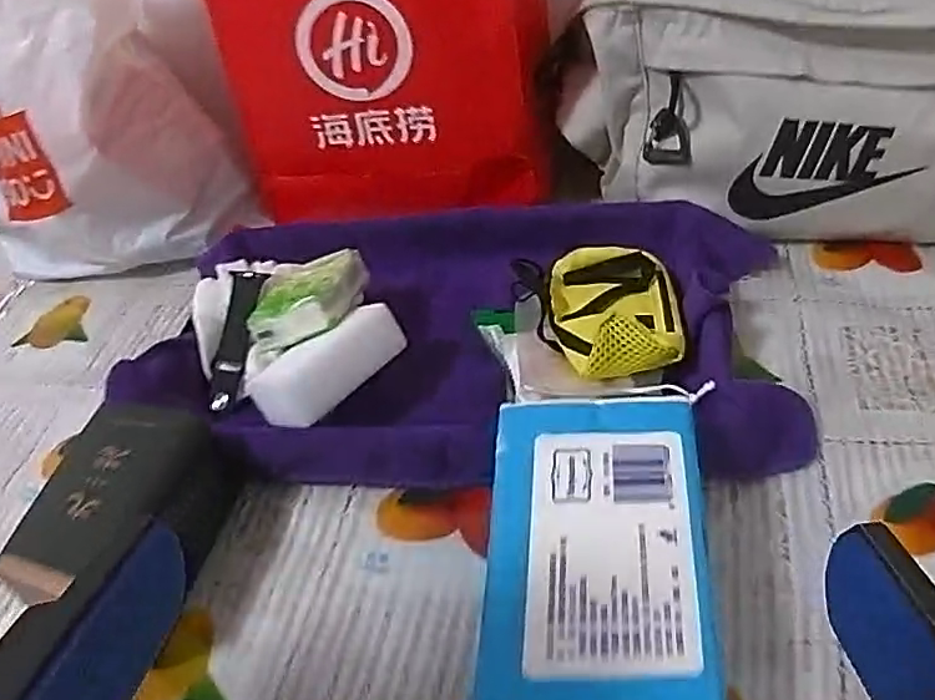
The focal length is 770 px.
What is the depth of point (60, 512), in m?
0.316
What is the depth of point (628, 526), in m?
0.290
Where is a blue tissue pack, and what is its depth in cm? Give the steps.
Location: (591, 581)
Endpoints: (483, 584), (708, 575)
Span in pixels = √((708 - 483)² + (584 - 575)²) = 225 px
Real span ≈ 8.5 cm
Depth = focal length × real span / span in pixels = 770 × 8.5 / 225 = 29.1 cm
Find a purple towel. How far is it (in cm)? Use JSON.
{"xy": [392, 444], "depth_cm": 37.4}
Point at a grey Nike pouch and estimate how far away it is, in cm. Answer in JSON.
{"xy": [815, 107], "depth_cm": 46.4}
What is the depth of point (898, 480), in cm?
35.2
